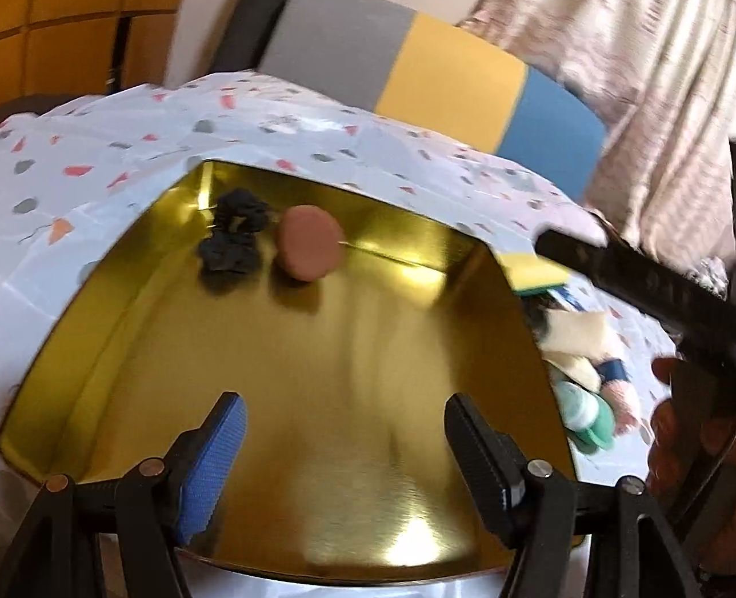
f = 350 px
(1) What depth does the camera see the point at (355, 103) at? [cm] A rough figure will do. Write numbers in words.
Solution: Ninety-one centimetres.
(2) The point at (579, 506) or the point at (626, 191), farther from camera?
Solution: The point at (626, 191).
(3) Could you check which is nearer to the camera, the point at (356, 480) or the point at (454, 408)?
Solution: The point at (454, 408).
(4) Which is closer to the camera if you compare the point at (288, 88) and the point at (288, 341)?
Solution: The point at (288, 341).
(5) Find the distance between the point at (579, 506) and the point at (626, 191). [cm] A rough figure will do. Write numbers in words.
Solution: One hundred forty-three centimetres.
